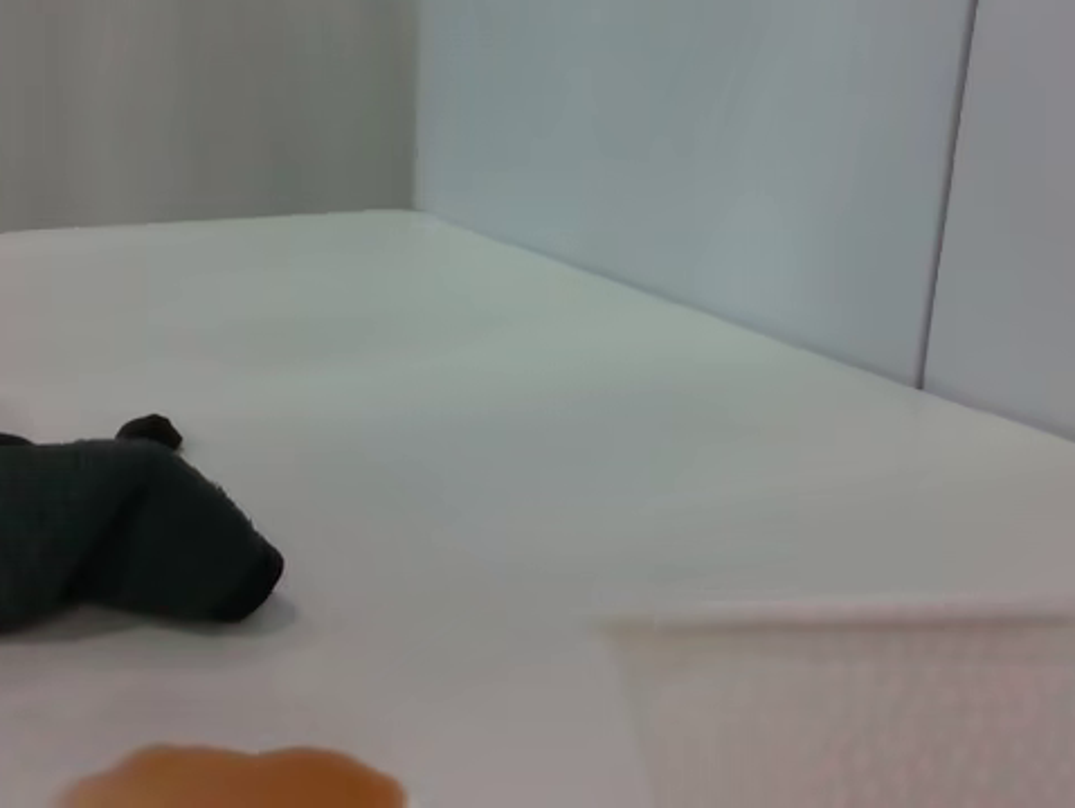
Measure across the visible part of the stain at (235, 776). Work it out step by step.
Physical span ~ 5.8 cm
Opposite edges: (91, 776), (387, 776)
Span in pixels = 387 - 91 = 296 px
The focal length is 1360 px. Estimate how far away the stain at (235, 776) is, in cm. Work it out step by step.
Distance from the camera = focal length * physical span / span in pixels = 1360 * 5.8 / 296 = 26.6 cm
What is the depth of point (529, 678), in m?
0.313
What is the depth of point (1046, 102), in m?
0.495
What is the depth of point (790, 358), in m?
0.581
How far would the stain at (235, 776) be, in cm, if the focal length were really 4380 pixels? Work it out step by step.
Distance from the camera = focal length * physical span / span in pixels = 4380 * 5.8 / 296 = 85.8 cm
